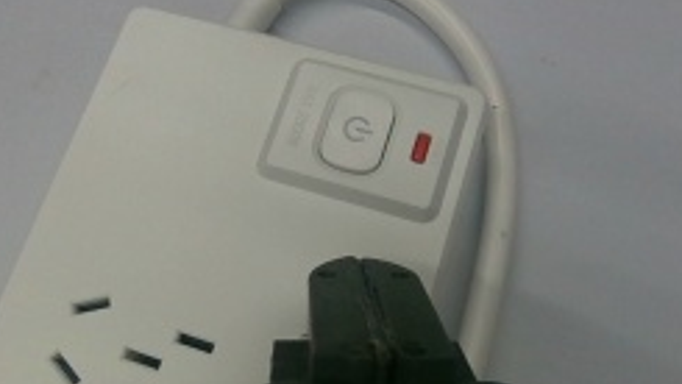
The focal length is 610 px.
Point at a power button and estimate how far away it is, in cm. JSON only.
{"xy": [360, 115], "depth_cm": 12.6}
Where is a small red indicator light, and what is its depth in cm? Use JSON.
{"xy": [421, 140], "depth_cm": 12.4}
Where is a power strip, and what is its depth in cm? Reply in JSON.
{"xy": [271, 154], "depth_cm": 12.7}
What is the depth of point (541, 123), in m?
0.15
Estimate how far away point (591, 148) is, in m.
0.15
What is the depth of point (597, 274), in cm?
14.1
